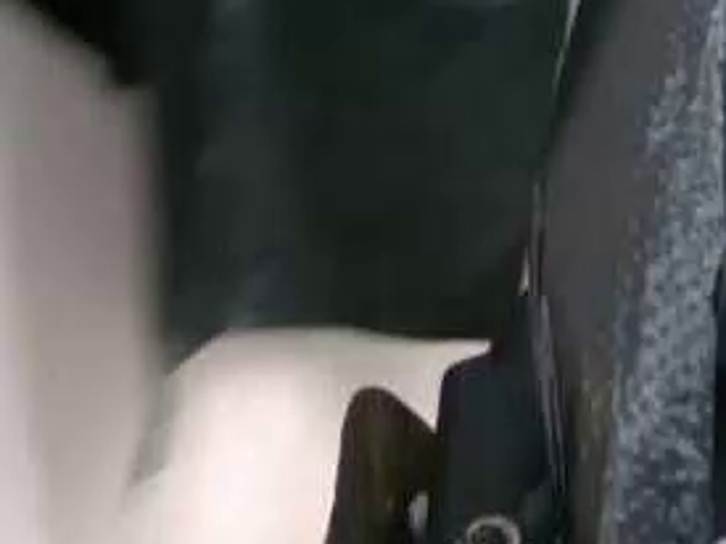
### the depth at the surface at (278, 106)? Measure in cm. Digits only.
36.8

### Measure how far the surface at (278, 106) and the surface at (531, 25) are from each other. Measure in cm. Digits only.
11.4

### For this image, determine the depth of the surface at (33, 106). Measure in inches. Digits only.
13.2

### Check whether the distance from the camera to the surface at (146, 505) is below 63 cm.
yes

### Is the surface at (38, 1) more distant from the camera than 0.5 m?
no

